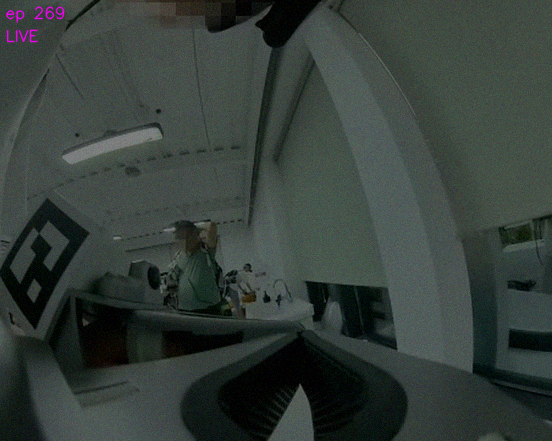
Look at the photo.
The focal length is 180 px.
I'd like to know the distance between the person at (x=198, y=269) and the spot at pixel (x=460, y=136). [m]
1.843
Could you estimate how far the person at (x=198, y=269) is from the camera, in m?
1.561
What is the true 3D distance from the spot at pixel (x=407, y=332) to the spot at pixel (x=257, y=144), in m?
2.553
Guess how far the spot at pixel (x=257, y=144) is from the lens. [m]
2.469
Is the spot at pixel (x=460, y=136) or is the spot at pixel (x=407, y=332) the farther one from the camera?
spot at pixel (x=407, y=332)
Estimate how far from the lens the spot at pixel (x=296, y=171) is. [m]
1.793
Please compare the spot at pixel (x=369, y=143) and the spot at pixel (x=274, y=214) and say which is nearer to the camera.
spot at pixel (x=369, y=143)
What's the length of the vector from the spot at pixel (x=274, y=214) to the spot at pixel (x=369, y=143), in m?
1.713
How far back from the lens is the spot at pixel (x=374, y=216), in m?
0.613
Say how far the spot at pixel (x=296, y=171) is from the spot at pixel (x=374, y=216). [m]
1.277
